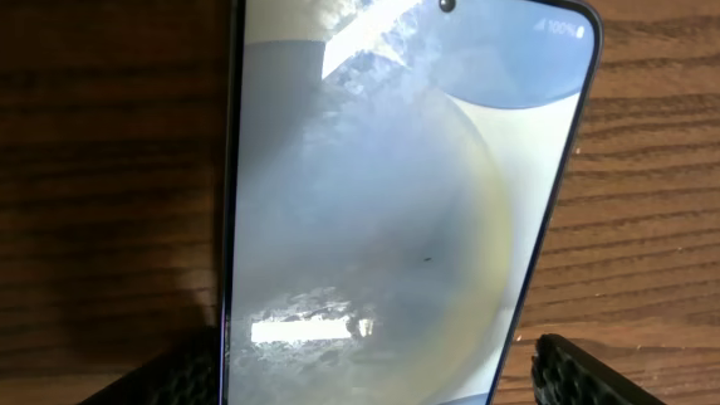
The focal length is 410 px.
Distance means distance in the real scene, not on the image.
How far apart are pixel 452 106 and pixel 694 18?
7.4cm

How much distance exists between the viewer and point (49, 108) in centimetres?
7.4

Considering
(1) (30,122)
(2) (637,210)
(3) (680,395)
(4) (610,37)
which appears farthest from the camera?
(3) (680,395)

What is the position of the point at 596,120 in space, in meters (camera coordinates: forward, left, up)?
(0.107, -0.063, 0.022)

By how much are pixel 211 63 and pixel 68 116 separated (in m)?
0.028

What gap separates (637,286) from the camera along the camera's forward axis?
134mm

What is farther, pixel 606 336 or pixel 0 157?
pixel 606 336

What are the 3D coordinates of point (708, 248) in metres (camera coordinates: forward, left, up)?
(0.137, -0.120, -0.016)

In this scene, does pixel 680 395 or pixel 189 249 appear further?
pixel 680 395

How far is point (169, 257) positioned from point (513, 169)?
0.265 ft

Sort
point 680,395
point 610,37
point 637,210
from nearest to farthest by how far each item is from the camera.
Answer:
1. point 610,37
2. point 637,210
3. point 680,395

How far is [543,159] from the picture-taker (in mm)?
98

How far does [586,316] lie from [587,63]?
8.3 cm

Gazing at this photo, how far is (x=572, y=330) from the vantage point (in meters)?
0.133

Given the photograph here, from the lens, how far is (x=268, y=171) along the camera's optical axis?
8.5cm

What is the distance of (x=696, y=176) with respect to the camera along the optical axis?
0.124 metres

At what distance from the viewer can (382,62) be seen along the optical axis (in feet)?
0.269

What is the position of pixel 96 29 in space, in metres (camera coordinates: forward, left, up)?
(0.072, 0.046, 0.030)

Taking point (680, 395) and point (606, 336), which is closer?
point (606, 336)

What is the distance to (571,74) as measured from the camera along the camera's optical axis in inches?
3.63

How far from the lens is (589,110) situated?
10.6cm

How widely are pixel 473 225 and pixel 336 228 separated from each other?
0.034 meters
